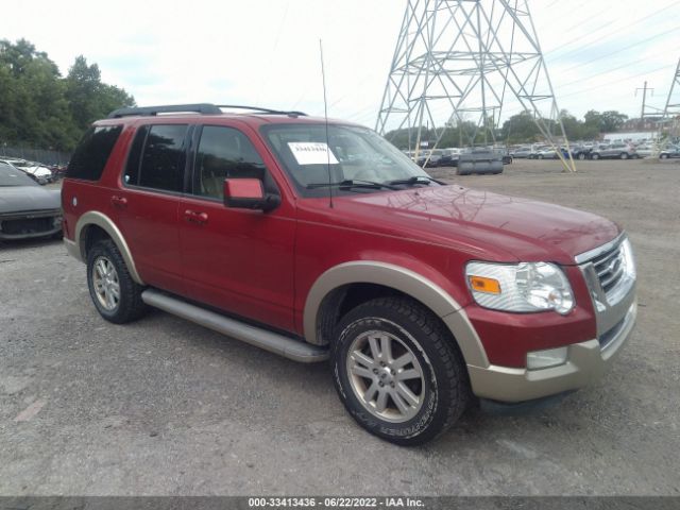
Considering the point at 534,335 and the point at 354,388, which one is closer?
the point at 534,335

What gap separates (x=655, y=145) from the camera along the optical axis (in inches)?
1610

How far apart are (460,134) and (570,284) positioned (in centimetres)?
5065

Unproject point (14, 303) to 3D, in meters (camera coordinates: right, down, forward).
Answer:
(-3.45, 0.51, 5.52)

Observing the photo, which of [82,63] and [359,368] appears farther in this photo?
[82,63]

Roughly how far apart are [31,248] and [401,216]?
777 centimetres

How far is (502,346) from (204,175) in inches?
97.3

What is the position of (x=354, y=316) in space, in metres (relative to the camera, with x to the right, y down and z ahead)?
(0.08, 0.36, 3.04)

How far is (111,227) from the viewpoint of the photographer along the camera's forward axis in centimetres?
465

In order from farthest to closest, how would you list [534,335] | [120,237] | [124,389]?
1. [120,237]
2. [124,389]
3. [534,335]

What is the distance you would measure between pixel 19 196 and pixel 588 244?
28.9ft

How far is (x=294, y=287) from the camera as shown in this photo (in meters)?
3.29

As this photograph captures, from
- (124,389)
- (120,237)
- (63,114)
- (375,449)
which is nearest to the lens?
(375,449)

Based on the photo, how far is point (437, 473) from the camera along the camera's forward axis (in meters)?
2.73

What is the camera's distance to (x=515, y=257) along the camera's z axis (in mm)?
2521

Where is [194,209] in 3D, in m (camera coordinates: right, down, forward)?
(-1.07, -0.33, 3.83)

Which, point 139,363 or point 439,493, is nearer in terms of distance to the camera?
point 439,493

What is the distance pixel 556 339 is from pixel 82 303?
4.82m

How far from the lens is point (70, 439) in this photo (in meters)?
3.03

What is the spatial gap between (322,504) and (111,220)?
328cm

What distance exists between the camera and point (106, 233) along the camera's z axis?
495cm

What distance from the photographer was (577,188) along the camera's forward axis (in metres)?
17.1

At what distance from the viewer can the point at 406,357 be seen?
112 inches
